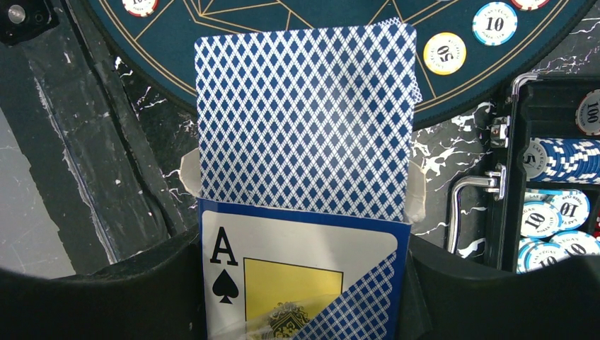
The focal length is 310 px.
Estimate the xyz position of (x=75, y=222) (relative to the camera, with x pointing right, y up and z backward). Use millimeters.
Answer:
(-265, -58, -357)

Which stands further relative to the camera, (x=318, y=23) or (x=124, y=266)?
(x=318, y=23)

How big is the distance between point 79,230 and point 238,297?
14.03 inches

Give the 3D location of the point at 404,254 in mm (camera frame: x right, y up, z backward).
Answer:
(28, -22, -83)

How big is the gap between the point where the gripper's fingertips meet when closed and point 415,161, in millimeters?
206

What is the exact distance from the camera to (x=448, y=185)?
1.030ft

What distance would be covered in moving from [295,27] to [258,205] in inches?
10.67

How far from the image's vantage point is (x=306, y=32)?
79 millimetres

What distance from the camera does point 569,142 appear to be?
0.266m

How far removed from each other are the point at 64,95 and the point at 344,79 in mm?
395

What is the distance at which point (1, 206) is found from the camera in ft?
1.199

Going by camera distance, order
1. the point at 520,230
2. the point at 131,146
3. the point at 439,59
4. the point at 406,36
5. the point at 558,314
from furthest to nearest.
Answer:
the point at 131,146 > the point at 439,59 > the point at 520,230 > the point at 406,36 > the point at 558,314

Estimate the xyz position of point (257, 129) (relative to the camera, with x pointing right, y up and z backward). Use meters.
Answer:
(-0.012, 0.012, -0.087)

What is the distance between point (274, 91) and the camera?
0.084 m

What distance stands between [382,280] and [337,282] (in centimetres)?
1.2

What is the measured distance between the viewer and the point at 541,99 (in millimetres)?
283

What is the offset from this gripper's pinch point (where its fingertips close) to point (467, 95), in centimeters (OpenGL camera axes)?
(16.6, 9.5, -15.0)

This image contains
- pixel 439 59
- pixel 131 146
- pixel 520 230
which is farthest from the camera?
pixel 131 146

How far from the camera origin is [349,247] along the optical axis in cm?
8.5

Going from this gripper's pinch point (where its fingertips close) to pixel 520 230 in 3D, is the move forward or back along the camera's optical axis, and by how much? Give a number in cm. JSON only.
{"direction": "forward", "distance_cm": 12.7}

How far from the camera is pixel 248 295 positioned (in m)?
0.095

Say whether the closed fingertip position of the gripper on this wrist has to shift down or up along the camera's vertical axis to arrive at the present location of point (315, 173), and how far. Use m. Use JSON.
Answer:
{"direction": "up", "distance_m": 0.019}

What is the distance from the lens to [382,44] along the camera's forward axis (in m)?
0.076

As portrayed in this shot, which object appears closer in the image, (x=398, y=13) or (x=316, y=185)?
(x=316, y=185)

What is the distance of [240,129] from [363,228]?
0.044m

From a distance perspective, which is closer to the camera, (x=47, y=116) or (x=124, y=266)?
(x=124, y=266)

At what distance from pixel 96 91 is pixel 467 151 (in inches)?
16.10
